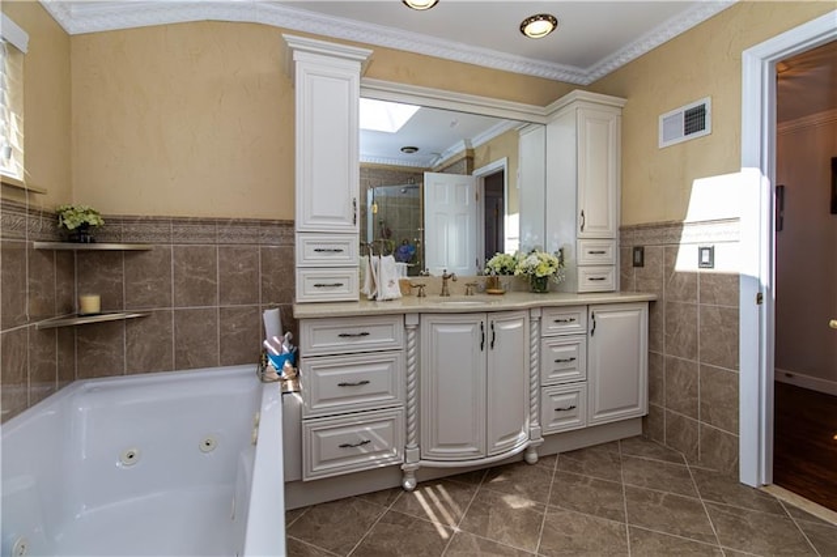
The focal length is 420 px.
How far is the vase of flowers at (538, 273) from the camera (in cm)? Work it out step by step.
Endpoints: (514, 270), (562, 270)
Physical span ≈ 31.3 cm
Apparent span = 562 − 514 = 48 px
Depth = focal length × physical span ÷ apparent span = 420 × 31.3 ÷ 48 = 273.9 cm
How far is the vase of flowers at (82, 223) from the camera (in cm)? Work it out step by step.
Endpoints: (56, 223), (104, 223)
Physical span ≈ 22.2 cm
Apparent span = 104 − 56 = 48 px
Depth = focal length × physical span ÷ apparent span = 420 × 22.2 ÷ 48 = 194.2 cm
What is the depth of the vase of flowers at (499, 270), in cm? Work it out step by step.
Endpoints: (500, 252), (500, 294)
Physical span ≈ 28.5 cm
Apparent span = 294 − 252 = 42 px
Depth = focal length × physical span ÷ apparent span = 420 × 28.5 ÷ 42 = 285.0 cm
